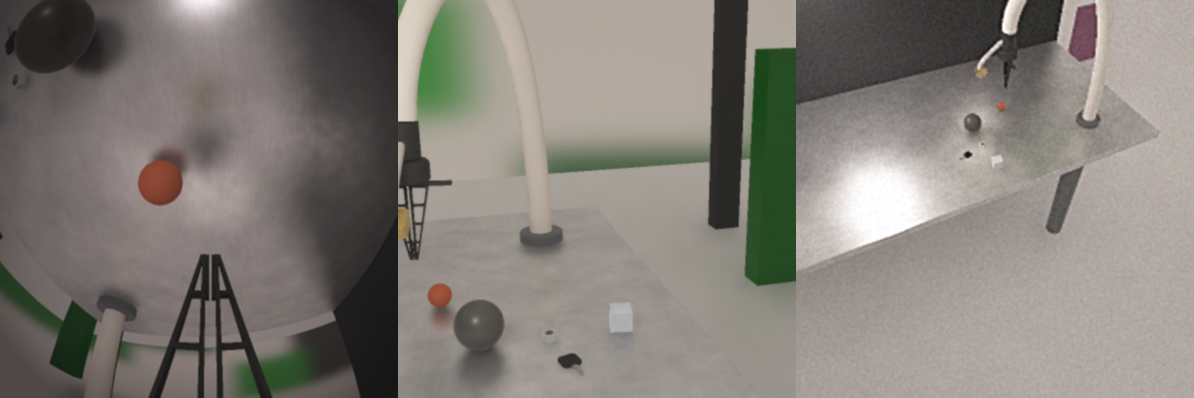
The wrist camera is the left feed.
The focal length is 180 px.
Query: What's the distance from my viewpoint to the surface at (164, 303)?
Result: 0.294 meters
Query: Tell me how far it is between the surface at (179, 63) and the ball at (160, 183).
Result: 0.093 meters
Query: Please compute the straight-line distance between the surface at (250, 122) and the surface at (274, 320).
Result: 0.448 meters
